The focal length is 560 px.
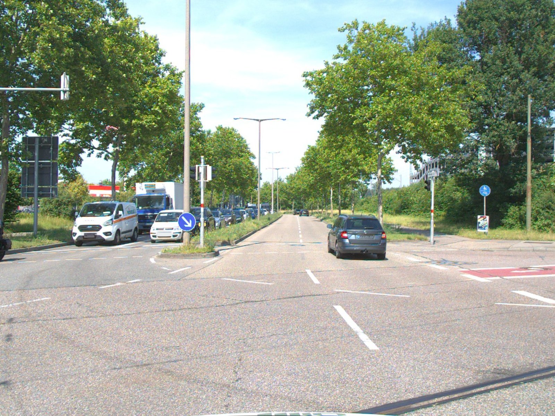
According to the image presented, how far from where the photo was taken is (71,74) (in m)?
22.6

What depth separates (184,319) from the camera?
8.09 m

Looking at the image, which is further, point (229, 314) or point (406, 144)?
point (406, 144)

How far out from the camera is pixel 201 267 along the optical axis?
15.4m

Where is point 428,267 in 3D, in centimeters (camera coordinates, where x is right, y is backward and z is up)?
(437, -1624, -163)

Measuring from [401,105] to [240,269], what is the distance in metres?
18.6

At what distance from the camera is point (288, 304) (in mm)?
9370

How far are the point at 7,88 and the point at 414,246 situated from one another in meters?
19.0

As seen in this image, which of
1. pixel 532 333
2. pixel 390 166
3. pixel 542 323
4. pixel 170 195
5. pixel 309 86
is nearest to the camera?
pixel 532 333

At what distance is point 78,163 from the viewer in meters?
40.2

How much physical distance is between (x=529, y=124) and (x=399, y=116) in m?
9.29

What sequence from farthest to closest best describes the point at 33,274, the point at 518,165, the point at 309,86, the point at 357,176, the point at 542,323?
the point at 357,176 > the point at 518,165 > the point at 309,86 > the point at 33,274 > the point at 542,323

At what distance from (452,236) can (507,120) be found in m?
9.87

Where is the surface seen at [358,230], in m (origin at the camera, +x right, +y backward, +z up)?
(2.58, -17.86, -0.69)

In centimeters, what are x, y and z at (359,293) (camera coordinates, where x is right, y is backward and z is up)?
(156, -1069, -155)

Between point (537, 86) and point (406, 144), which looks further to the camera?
point (537, 86)

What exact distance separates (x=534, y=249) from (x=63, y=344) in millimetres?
22400

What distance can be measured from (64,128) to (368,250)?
27508mm

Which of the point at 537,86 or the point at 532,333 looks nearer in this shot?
the point at 532,333

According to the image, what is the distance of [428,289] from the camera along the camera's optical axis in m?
11.4

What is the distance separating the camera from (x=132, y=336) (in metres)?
6.95

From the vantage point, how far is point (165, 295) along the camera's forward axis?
10342 mm

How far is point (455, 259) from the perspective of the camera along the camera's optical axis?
19.3 metres
